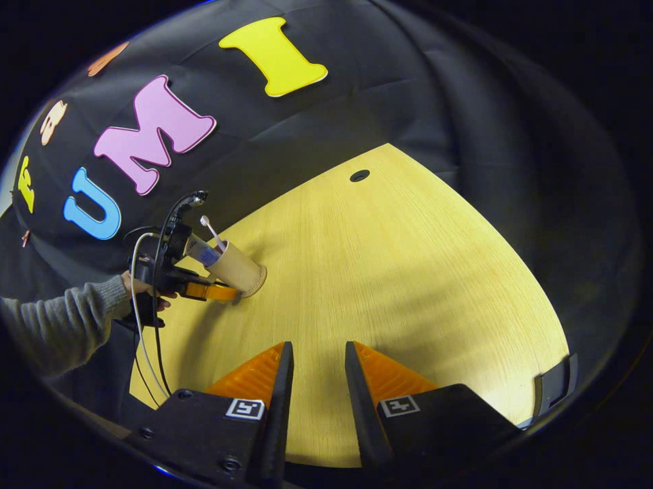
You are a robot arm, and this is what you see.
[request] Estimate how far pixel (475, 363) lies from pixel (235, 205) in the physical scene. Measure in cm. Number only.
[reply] 74
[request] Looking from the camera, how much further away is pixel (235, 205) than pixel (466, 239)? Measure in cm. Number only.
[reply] 42
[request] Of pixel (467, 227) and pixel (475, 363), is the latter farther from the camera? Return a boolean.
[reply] False
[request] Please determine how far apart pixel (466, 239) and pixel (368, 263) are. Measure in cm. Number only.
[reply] 15
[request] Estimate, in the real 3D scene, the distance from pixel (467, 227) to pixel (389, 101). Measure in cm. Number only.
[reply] 48
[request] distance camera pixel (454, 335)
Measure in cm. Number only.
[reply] 17
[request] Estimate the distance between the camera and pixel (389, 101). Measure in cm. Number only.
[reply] 47
